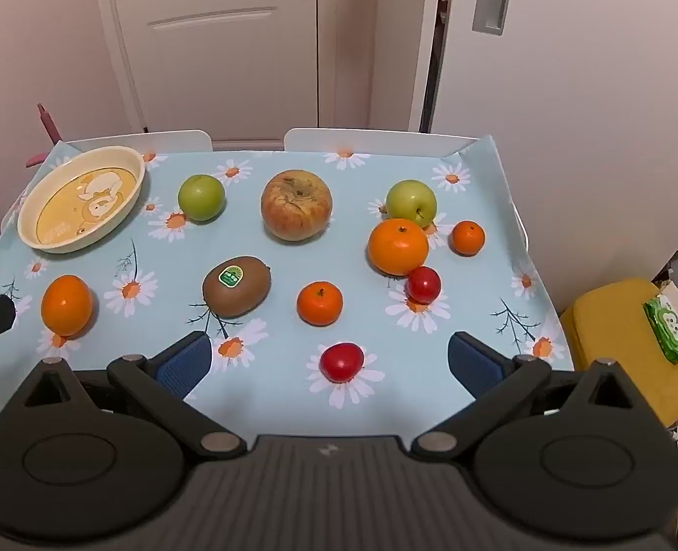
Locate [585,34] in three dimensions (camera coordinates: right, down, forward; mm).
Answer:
(375, -347, 368)

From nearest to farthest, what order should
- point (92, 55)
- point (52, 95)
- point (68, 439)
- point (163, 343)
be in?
point (68, 439) → point (163, 343) → point (52, 95) → point (92, 55)

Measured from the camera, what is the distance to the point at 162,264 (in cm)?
36.3

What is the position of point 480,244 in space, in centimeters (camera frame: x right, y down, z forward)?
(15.0, -3.1, 36.9)

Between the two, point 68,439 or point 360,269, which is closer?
point 68,439

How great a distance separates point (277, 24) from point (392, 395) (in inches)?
48.74

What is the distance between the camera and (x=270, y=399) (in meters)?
0.28

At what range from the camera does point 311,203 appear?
13.67 inches

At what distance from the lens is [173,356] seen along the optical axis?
4.00 inches

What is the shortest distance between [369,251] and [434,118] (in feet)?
0.95

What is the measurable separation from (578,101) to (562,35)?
12.5 centimetres

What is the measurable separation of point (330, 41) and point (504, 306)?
1143mm

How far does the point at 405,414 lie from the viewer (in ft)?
0.92

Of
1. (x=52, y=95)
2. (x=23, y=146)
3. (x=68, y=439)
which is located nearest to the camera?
(x=68, y=439)

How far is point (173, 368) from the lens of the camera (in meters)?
0.10

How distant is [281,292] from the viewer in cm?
34.8

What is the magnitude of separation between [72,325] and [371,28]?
123.1cm

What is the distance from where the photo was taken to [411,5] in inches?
17.50

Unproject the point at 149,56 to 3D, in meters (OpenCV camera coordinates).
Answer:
(-0.729, -0.829, 1.096)

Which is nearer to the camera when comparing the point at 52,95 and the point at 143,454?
the point at 143,454

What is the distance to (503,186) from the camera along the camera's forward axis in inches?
15.42

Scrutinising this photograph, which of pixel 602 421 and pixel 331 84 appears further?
pixel 331 84

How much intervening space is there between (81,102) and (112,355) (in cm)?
118.1
